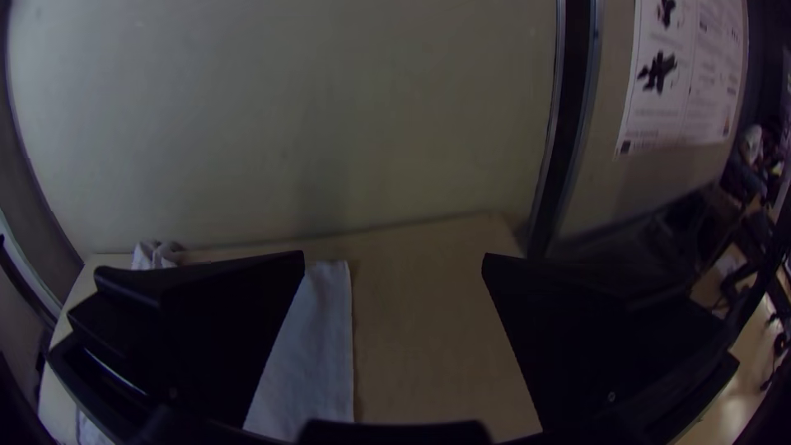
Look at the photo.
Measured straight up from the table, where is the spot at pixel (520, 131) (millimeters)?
The spot at pixel (520, 131) is 165 mm above the table.
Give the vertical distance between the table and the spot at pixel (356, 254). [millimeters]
The spot at pixel (356, 254) is 0 mm above the table.
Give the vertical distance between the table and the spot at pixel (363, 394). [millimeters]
Relative to the table, the height of the spot at pixel (363, 394) is 0 mm.
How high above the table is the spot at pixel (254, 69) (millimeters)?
Relative to the table, the height of the spot at pixel (254, 69) is 326 mm.
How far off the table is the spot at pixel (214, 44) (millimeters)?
Relative to the table, the height of the spot at pixel (214, 44) is 385 mm.
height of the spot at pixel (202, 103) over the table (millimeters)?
The spot at pixel (202, 103) is 296 mm above the table.
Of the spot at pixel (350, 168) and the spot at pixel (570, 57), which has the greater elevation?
Of the spot at pixel (350, 168) and the spot at pixel (570, 57), the spot at pixel (570, 57) is higher.
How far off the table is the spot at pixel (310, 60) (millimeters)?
The spot at pixel (310, 60) is 321 mm above the table.
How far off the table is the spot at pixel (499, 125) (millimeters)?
The spot at pixel (499, 125) is 180 mm above the table.
